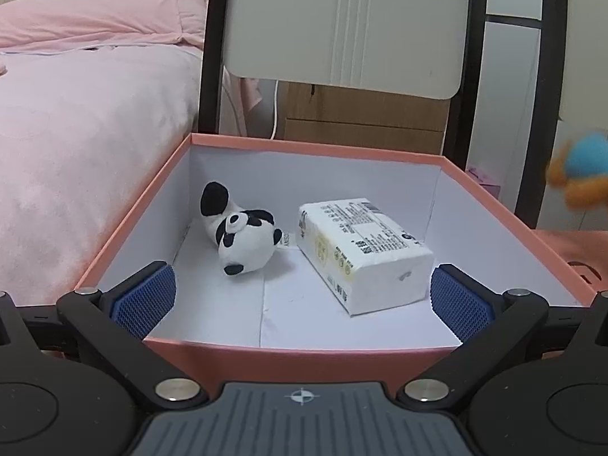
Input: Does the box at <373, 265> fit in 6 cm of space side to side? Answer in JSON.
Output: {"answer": false}
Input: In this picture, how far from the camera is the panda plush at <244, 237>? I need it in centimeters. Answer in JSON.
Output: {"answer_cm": 37.6}
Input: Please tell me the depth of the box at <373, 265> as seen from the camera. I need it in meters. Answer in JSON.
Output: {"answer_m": 0.345}
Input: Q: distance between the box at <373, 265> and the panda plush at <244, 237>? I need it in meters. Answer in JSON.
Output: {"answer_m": 0.117}
